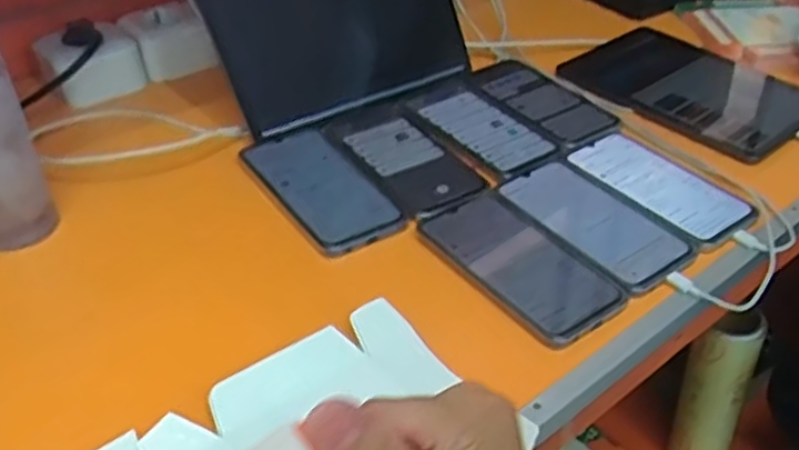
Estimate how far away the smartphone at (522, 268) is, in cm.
59.3
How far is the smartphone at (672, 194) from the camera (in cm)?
67.4
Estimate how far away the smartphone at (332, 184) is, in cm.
65.0
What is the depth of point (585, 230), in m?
0.632
